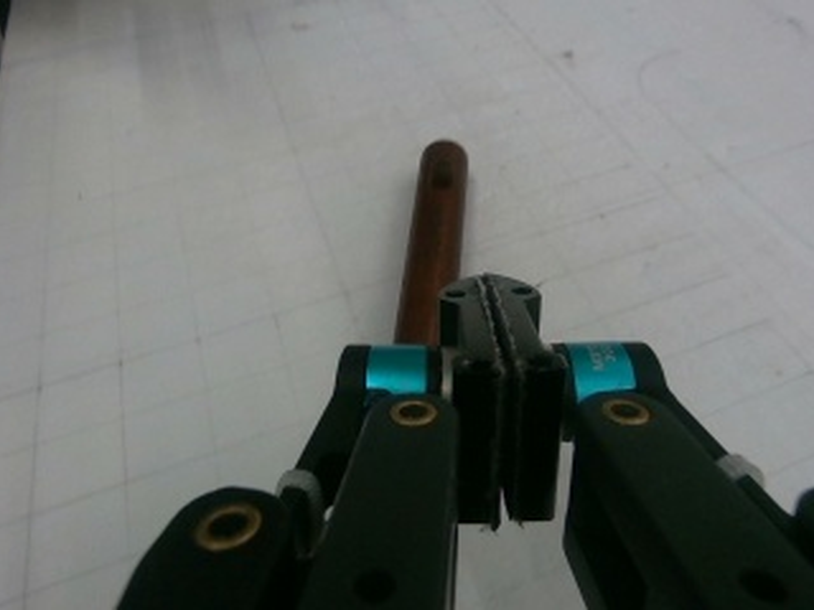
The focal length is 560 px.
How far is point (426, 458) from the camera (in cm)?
6.1
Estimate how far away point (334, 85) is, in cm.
25.3
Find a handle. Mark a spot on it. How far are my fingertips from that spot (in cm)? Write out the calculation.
Where the fingertips would meet: pixel (470, 336), depth ≈ 11.2 cm
Handle: pixel (428, 240), depth ≈ 17.3 cm
Forward = object depth − fingertip depth = 17.3 − 11.2 = 6.1 cm
Right of the fingertips ≈ -0.8 cm
Down from the fingertips ≈ -2.7 cm
Distance = √(forward² + right² + down²) = √(6.1² + (-0.8)² + (-2.7)²) = 6.7 cm
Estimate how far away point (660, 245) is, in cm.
18.7
